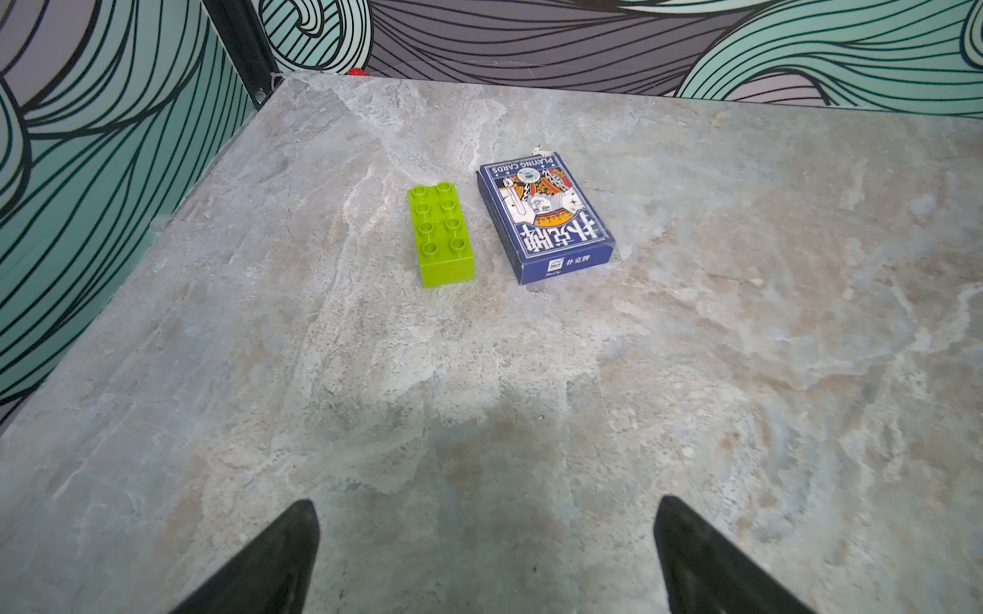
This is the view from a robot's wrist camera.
For the box seen at x=554, y=235 to line up with the gripper, a person would need to move it in this view to the left.
From the jaws, the green brick seen at x=445, y=254 is off to the left as seen in the photo.
